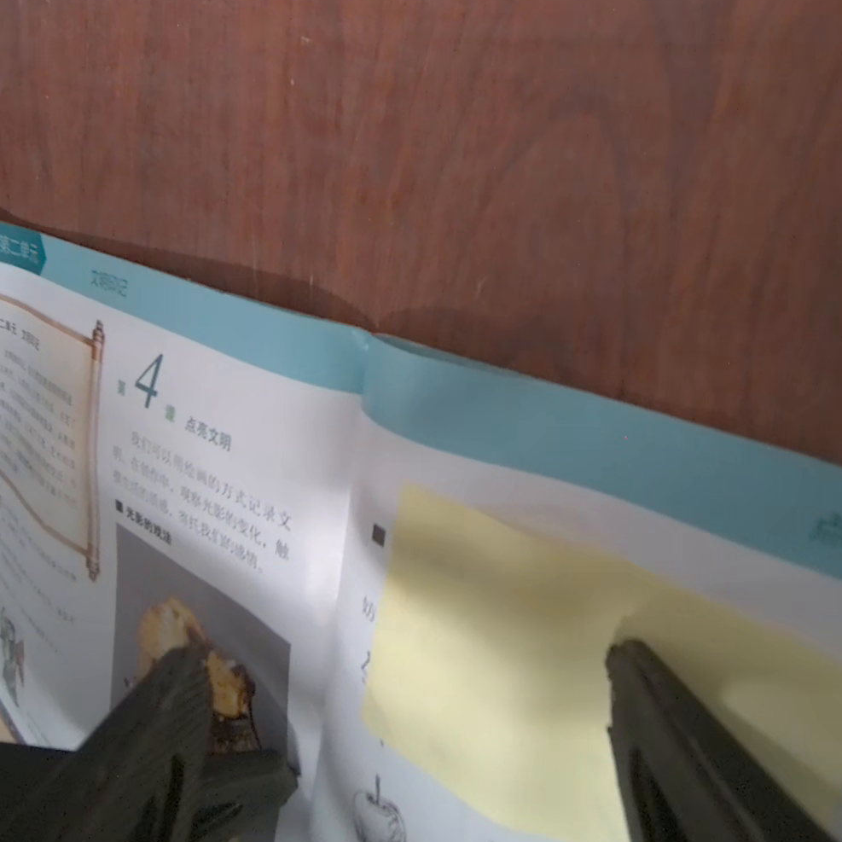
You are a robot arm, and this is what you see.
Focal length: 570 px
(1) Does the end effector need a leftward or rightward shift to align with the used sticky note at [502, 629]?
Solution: Right
